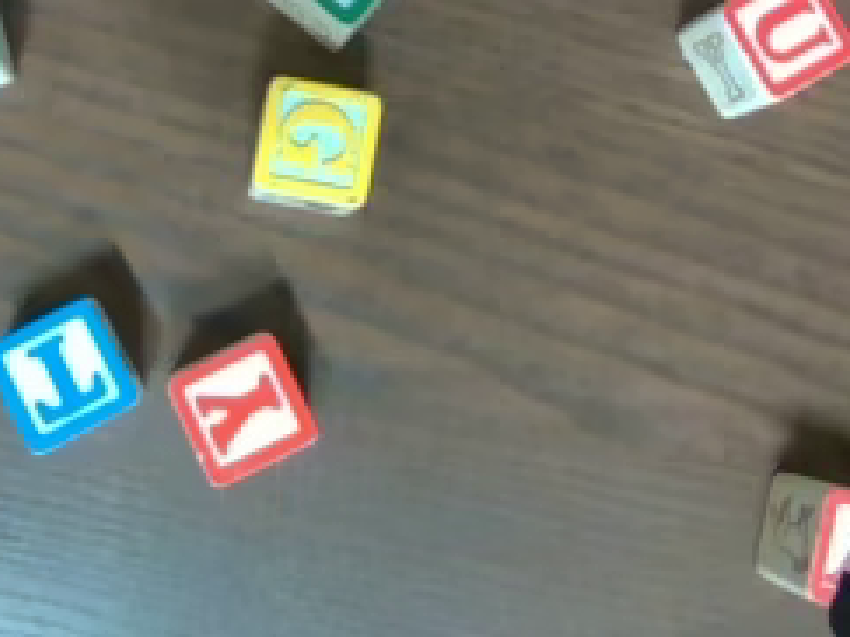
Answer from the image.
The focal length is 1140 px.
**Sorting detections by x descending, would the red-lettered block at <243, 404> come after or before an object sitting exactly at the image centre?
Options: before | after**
after

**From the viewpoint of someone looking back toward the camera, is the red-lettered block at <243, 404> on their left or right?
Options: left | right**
right

